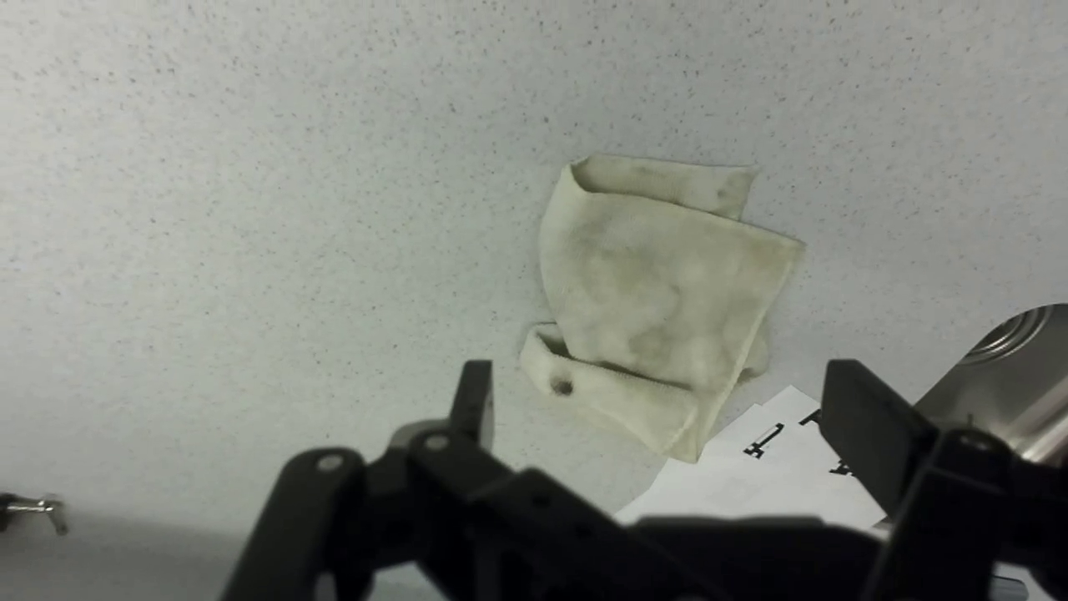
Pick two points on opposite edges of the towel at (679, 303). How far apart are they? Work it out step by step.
Physical span ≈ 15.2 cm
Opposite edges: (540, 260), (763, 329)
Span in pixels = √((763 - 540)² + (329 - 260)²) = 233 px
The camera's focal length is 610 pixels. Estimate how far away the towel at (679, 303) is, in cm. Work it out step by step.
Depth = focal length · physical span / span in pixels = 610 · 15.2 / 233 = 39.8 cm
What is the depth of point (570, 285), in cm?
37.3
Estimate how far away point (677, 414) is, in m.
0.379
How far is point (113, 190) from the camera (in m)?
0.339
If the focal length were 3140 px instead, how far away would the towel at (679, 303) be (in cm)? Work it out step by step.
Depth = focal length · physical span / span in pixels = 3140 · 15.2 / 233 = 204.8 cm
